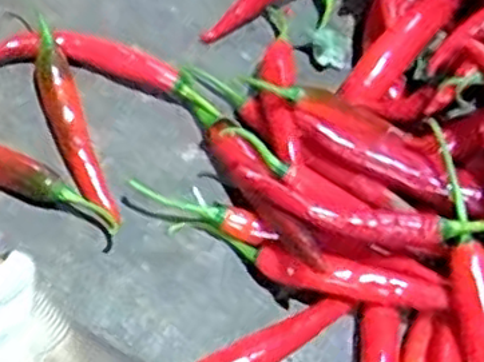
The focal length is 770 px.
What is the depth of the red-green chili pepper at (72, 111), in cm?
43.8
